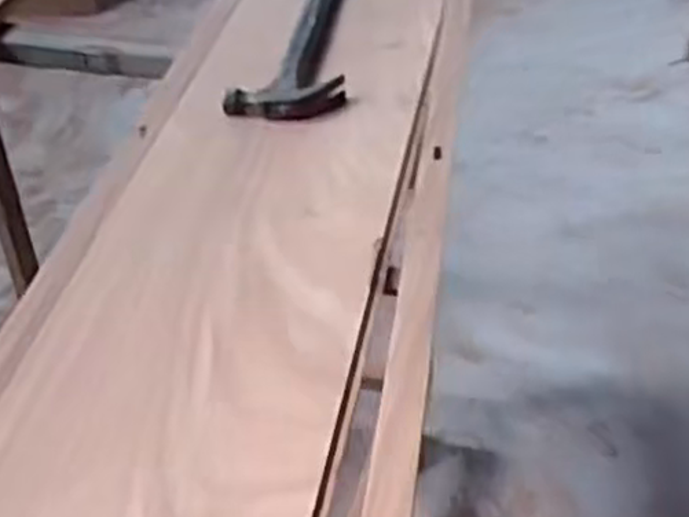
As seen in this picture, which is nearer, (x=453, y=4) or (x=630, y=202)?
(x=453, y=4)

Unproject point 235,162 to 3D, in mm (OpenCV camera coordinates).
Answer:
(-114, -100, 1059)

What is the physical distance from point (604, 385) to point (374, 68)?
0.858 m

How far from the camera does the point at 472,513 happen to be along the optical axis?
1576 mm

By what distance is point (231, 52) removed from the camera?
123.5 cm

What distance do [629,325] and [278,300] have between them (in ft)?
3.901

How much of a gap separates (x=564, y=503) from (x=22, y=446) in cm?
103.2

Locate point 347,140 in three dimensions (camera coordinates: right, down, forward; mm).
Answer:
(3, -126, 1079)

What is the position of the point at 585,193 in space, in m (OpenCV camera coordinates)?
(0.519, -0.141, 2.137)

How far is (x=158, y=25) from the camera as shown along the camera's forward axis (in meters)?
2.653

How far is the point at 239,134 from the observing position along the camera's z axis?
109.3 cm

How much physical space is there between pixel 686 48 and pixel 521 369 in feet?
3.884

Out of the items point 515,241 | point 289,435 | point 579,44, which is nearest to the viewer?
point 289,435

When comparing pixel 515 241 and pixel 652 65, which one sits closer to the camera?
pixel 515 241

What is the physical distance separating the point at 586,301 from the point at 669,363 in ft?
0.693

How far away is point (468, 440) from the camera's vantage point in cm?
168.9

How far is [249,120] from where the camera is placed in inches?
43.63

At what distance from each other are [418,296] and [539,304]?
3.616ft

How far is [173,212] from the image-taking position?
101.5 centimetres

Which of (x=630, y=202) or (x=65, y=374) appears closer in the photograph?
(x=65, y=374)

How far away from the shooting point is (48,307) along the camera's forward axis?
0.918 metres

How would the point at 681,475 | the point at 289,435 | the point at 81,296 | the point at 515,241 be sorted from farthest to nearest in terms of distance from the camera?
the point at 515,241, the point at 681,475, the point at 81,296, the point at 289,435

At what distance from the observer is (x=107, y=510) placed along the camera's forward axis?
727 millimetres
